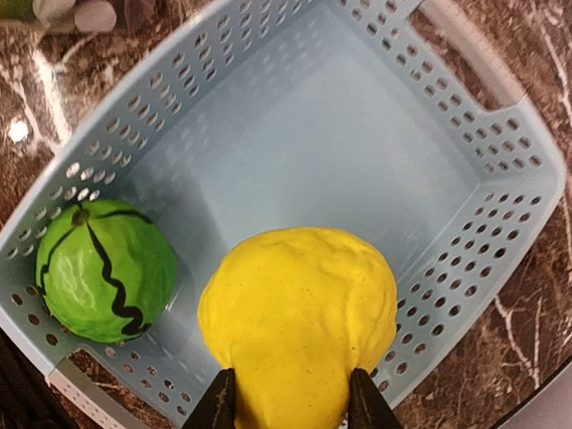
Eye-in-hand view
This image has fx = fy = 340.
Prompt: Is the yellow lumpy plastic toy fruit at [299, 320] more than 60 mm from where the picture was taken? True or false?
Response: True

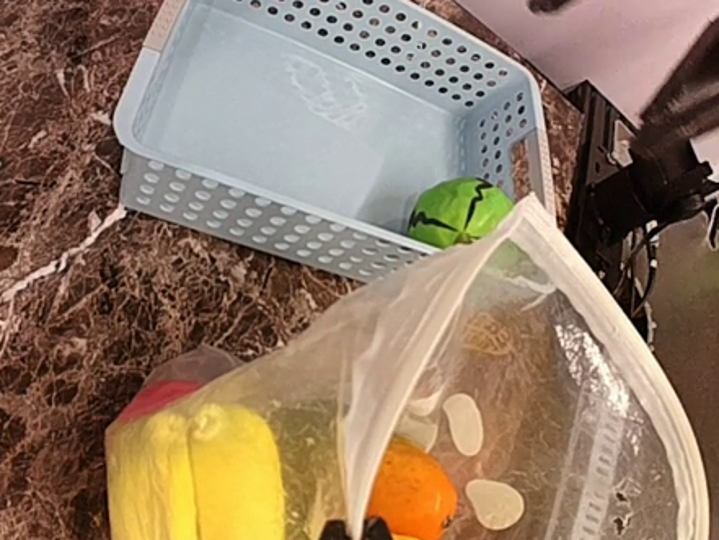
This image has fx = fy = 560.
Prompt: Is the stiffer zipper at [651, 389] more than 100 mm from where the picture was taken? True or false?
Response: True

